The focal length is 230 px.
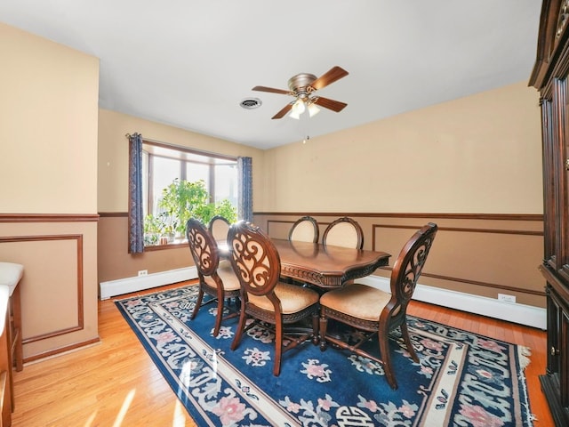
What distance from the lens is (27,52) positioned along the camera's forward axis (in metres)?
1.64

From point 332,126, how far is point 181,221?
276cm

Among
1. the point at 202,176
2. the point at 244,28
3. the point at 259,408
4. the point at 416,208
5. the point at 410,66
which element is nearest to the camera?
the point at 259,408

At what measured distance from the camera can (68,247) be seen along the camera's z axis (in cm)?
180

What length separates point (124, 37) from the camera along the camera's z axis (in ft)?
5.59

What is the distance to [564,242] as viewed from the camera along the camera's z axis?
1.08 meters

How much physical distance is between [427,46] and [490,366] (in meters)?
2.37

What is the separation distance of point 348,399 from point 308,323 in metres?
0.92

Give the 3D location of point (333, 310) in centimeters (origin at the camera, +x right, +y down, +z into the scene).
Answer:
(35, 68, 164)

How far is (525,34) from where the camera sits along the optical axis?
167cm

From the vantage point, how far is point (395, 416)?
1203mm

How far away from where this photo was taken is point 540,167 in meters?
2.18

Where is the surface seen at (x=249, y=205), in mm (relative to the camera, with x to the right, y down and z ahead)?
(-672, -145, 4441)

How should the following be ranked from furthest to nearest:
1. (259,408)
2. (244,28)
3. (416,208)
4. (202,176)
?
(202,176), (416,208), (244,28), (259,408)

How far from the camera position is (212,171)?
4.74 m

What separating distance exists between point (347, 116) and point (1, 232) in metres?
3.48

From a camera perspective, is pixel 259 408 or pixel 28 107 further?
pixel 28 107

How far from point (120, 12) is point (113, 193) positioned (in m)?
2.15

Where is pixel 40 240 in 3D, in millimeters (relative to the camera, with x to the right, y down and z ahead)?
(-1773, 197, 1687)

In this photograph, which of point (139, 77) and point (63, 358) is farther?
point (139, 77)

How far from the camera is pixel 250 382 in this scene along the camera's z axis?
1.45m

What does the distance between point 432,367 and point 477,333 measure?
882mm

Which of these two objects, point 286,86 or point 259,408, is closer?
point 259,408
